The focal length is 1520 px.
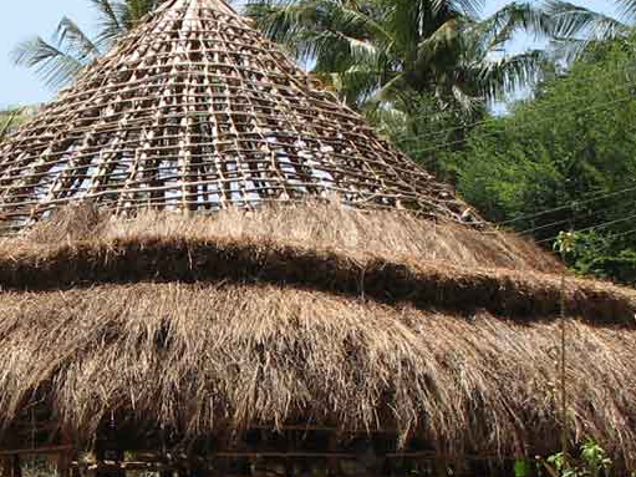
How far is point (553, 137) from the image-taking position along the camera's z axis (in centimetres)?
2577

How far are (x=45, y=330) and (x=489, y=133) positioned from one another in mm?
18978

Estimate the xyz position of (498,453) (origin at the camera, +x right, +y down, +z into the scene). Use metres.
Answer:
(1.05, 1.26, 8.95)

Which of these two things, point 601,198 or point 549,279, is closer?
point 549,279

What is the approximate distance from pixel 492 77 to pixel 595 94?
3.37 metres

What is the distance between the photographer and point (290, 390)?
8282mm

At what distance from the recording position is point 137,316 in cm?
858

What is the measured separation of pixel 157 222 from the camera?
32.4 feet

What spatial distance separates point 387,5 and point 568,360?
18.7m

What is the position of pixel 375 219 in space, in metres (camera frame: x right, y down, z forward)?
(0.38, -0.12, 10.50)

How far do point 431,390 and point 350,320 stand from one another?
62cm

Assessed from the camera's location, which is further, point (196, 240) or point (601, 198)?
point (601, 198)

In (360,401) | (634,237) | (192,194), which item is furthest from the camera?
(634,237)

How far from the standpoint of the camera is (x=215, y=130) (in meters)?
11.0

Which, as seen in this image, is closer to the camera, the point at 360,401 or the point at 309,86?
the point at 360,401

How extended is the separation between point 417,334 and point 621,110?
17.2 meters

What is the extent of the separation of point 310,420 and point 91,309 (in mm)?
1410

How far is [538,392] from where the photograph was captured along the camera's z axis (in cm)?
921

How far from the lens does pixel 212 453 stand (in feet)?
28.6

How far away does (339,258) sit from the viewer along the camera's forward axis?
370 inches

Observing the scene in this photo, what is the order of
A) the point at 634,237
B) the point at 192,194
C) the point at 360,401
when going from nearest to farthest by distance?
the point at 360,401
the point at 192,194
the point at 634,237

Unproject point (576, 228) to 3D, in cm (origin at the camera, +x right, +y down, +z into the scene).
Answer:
(414, -14, 2516)

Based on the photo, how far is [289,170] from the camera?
11.0 m
